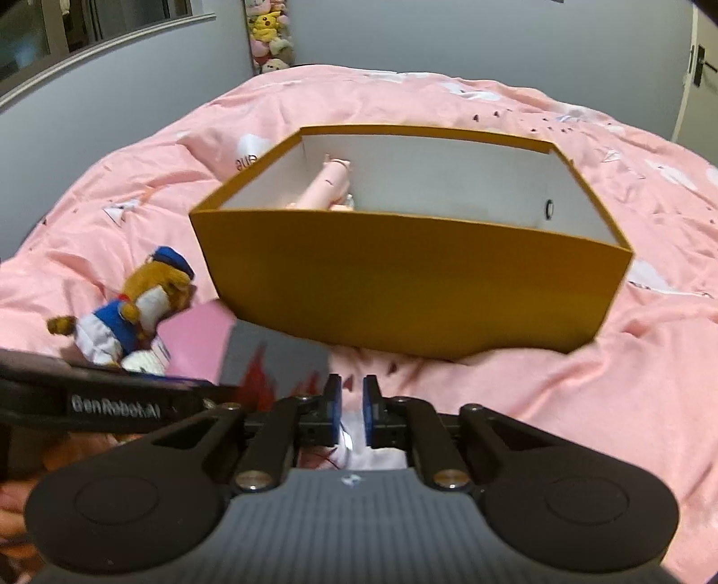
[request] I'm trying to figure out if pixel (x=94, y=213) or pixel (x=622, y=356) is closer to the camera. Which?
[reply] Pixel (x=622, y=356)
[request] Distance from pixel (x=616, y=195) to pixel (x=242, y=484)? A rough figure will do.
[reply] ~25 inches
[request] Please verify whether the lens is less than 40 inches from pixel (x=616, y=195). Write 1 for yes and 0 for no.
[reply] 1
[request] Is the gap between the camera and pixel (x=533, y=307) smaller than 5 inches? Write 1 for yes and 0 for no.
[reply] 0
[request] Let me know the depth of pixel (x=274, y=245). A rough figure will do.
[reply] ~9 inches
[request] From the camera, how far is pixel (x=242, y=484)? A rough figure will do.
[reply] ~2 inches
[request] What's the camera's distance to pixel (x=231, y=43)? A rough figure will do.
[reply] ~58 inches
